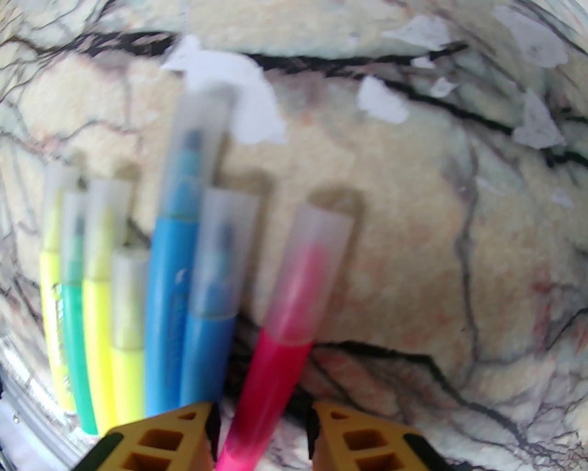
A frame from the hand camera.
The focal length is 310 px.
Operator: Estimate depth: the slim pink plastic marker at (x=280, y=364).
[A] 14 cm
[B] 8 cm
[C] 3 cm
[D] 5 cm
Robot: [B]
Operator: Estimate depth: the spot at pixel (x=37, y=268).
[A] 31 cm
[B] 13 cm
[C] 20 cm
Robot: [B]
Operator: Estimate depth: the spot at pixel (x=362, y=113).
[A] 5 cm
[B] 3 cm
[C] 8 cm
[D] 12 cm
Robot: [C]
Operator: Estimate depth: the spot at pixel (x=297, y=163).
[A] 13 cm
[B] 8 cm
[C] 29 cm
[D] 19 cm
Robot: [B]
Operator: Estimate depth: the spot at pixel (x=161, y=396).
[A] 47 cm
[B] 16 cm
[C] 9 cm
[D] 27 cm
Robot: [C]
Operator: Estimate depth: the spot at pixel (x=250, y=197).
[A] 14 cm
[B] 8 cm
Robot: [B]
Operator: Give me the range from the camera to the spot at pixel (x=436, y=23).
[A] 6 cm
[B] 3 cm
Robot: [A]
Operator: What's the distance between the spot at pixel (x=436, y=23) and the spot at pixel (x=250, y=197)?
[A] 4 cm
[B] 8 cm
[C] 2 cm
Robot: [B]
